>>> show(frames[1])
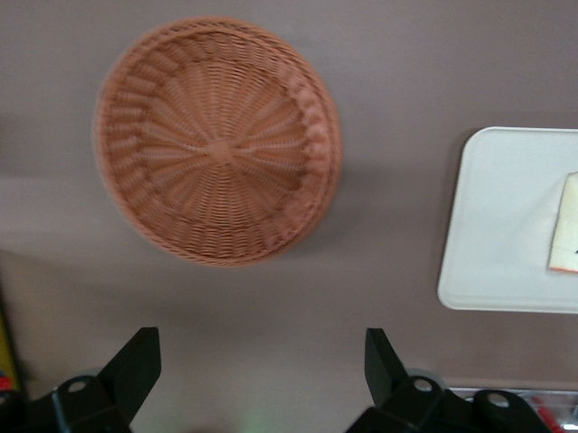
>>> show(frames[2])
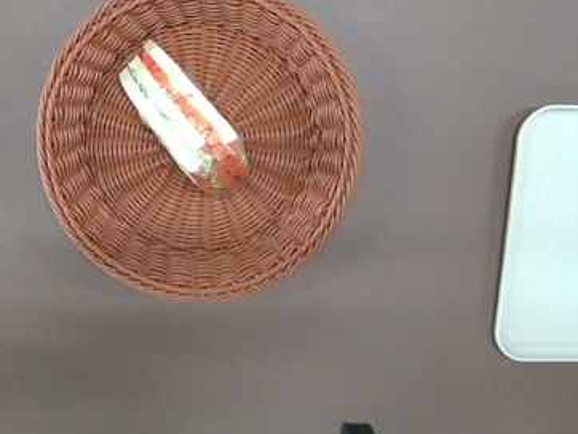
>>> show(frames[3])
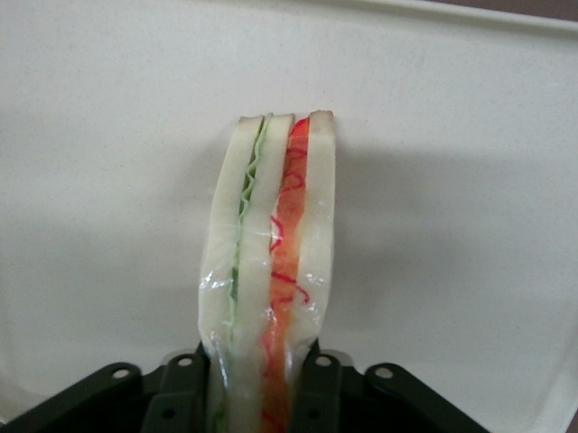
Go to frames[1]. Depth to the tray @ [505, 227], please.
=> 0.488 metres
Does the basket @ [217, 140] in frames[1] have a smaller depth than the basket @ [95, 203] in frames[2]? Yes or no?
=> yes
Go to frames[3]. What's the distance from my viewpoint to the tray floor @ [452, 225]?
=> 0.193 metres
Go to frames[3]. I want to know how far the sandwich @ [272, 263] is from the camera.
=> 0.127 metres
